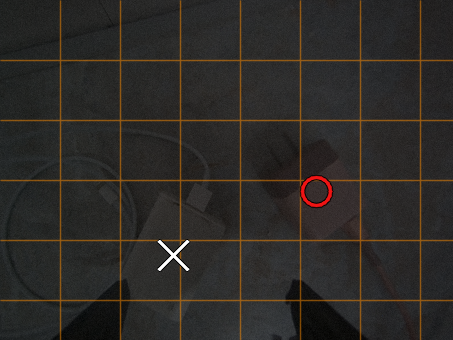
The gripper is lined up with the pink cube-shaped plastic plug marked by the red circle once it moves 2.6 inches right and 1.2 inches up.
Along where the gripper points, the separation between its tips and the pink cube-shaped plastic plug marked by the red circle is 1.4 inches.
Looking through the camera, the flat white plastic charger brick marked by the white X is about 4.5 inches away.
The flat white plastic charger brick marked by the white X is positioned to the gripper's left.
